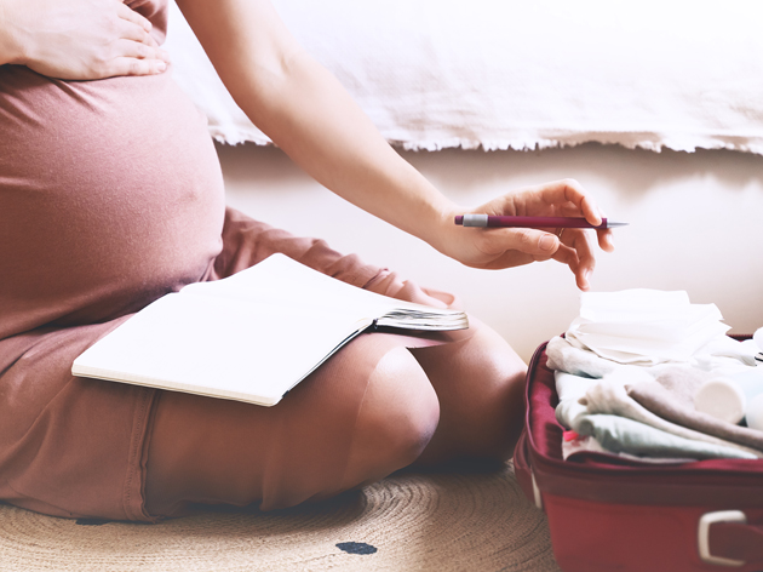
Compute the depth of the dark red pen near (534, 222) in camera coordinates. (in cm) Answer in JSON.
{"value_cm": 80}
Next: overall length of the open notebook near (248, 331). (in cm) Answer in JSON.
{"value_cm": 28}
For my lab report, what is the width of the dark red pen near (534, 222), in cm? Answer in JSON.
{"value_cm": 1}
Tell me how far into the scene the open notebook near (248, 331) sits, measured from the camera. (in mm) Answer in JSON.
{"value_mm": 757}
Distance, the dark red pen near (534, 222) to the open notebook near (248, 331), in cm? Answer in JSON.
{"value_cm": 22}
